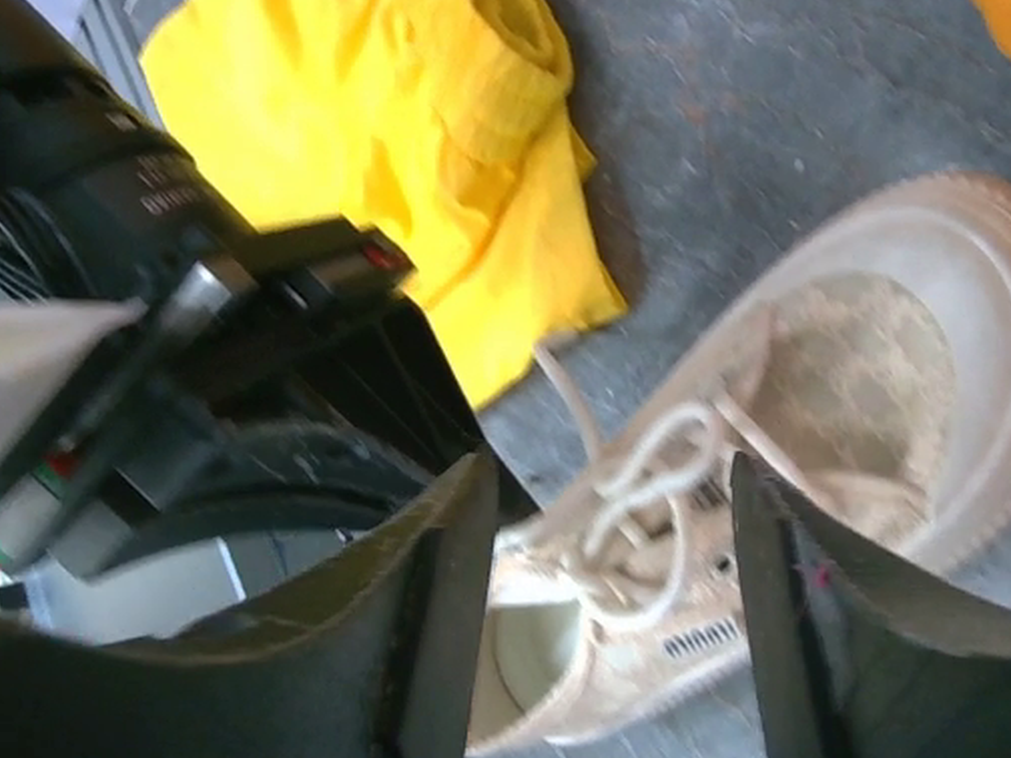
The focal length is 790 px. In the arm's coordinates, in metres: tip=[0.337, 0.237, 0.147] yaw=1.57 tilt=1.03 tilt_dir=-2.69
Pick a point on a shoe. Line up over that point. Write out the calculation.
Shoe: pixel (911, 363)
Going straight down, the gripper lands at: (821, 438)
Gap right in the picture ≈ 0.031 m
Gap up in the picture ≈ 0.021 m
Picture right, in the arm's axes = (cos(yaw), sin(yaw)) = (cos(1.57), sin(1.57)) = (0.001, 1.000)
Picture up, in the arm's axes = (-sin(yaw), cos(yaw)) = (-1.000, 0.001)
Move = gap right × picture right + gap up × picture up = 0.031 × (0.001, 1.000) + 0.021 × (-1.000, 0.001) = (-0.021, 0.031) m
Goal = tip + move = (0.337, 0.237) + (-0.021, 0.031) = (0.316, 0.268) m
Length of the move = √((-0.021)² + 0.031²) = 0.037 m
Lined up before the move (within 0.02 m)? 0.037 ≥ 0.02, so no
